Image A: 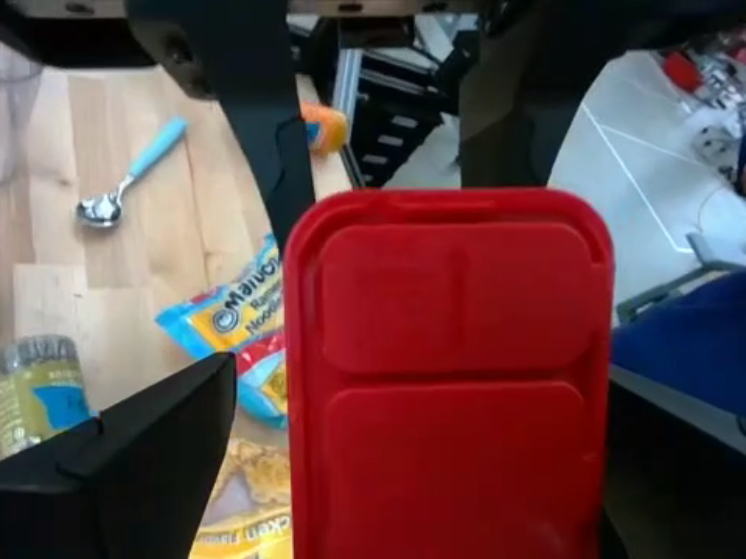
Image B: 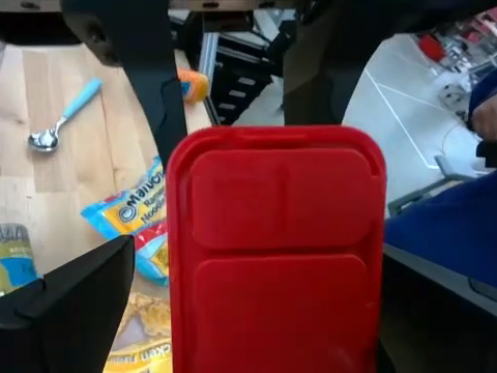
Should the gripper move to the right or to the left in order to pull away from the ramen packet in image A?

right

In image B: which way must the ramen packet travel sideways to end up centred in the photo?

right

